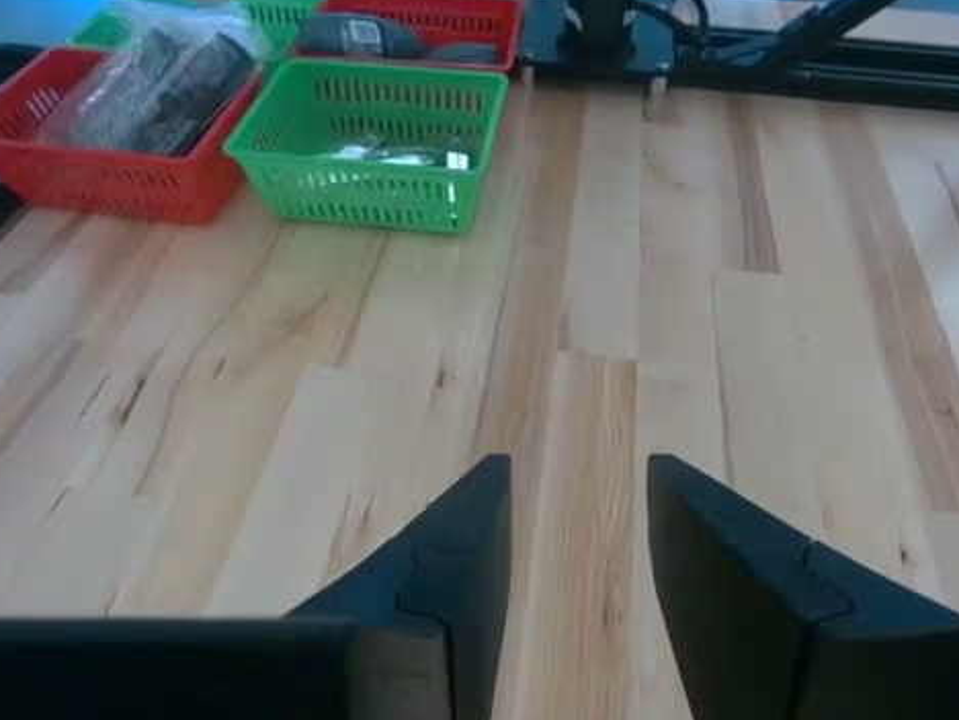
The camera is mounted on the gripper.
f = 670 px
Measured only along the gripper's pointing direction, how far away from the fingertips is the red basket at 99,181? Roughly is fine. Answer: Roughly 31 centimeters.
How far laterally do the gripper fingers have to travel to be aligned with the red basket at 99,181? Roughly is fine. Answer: Left: 27 centimeters.
